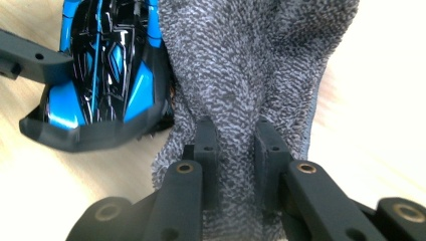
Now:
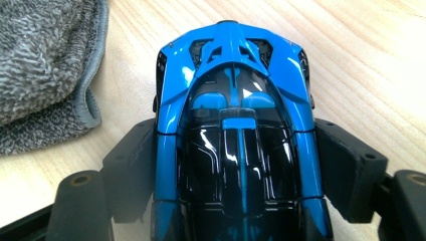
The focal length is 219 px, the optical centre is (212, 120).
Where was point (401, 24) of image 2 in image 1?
out of view
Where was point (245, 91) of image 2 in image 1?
out of view
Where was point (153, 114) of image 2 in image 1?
hidden
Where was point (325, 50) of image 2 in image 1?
out of view
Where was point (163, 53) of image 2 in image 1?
out of view
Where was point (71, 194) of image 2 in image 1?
on the gripper
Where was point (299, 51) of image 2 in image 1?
out of view
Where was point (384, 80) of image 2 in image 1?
out of view
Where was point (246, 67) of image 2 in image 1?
out of view
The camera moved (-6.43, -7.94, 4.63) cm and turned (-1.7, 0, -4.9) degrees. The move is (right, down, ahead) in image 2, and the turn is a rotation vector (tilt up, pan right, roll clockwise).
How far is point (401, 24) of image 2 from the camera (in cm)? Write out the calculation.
In image 1: out of view, so can't triangulate
Depth ≈ 12.8 cm
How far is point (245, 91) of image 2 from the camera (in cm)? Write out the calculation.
In image 1: out of view, so can't triangulate
Depth ≈ 8.1 cm
